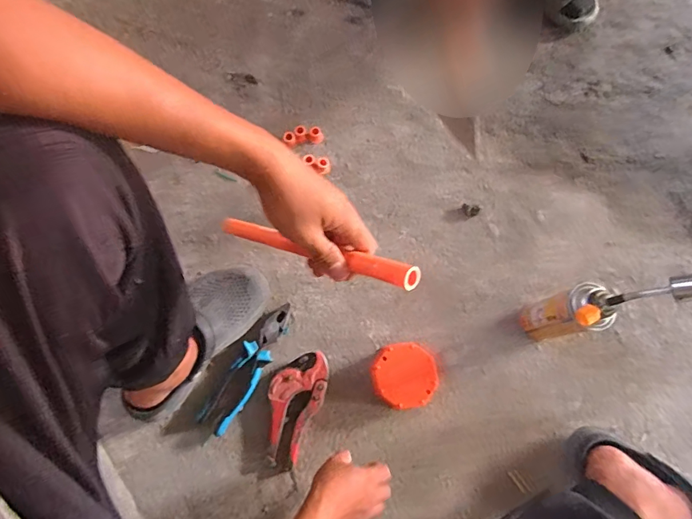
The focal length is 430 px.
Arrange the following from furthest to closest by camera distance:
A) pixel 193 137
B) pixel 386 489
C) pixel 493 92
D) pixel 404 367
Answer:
pixel 493 92 → pixel 404 367 → pixel 386 489 → pixel 193 137

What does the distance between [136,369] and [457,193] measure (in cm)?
61.0

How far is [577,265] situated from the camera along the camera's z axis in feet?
2.601

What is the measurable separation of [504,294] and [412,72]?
19.04 inches

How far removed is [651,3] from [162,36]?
41.89 inches

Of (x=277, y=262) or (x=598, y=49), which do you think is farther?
(x=598, y=49)

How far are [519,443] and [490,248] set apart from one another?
332mm

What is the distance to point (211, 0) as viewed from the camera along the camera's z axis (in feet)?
3.083

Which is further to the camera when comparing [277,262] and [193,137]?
[277,262]

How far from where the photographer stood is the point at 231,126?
335 millimetres

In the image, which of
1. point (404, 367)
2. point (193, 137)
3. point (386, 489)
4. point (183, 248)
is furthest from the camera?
point (183, 248)

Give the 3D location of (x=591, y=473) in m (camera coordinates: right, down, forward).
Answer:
(0.358, 0.311, 0.636)

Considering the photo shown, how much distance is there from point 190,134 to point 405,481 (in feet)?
2.057

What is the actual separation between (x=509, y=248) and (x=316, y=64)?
1.791 feet

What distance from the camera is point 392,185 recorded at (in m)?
0.826

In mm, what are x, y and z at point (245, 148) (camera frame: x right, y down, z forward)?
(-79, -88, 341)

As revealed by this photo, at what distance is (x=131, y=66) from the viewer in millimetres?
287

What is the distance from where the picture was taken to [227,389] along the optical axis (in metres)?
0.727

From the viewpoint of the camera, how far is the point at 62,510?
36.0cm

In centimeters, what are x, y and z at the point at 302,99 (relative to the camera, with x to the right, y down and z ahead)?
(-9.0, -32.9, 88.8)

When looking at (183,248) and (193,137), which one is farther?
(183,248)

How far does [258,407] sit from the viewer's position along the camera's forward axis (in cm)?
71.4

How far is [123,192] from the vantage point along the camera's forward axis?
31.3cm
